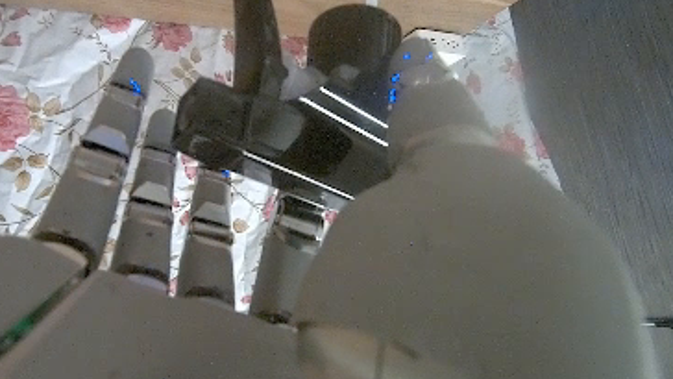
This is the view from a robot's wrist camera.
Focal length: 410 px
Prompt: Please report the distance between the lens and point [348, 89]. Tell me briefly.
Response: The distance from the camera to point [348, 89] is 14.7 cm.

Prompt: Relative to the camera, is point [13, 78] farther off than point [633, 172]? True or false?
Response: false

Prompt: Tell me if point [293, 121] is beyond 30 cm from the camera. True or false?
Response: false

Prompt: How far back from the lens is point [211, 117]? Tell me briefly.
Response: In this image, the depth of point [211, 117] is roughly 13.0 cm.

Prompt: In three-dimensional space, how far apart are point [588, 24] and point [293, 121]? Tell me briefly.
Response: The vector from point [588, 24] to point [293, 121] has a length of 212.3 cm.

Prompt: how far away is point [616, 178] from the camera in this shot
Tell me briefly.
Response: The z-distance from the camera to point [616, 178] is 186.2 cm.

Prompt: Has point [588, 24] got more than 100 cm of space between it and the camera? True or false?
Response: true

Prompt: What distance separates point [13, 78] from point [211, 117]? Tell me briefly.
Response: The Euclidean distance from point [13, 78] to point [211, 117] measures 50.0 cm.

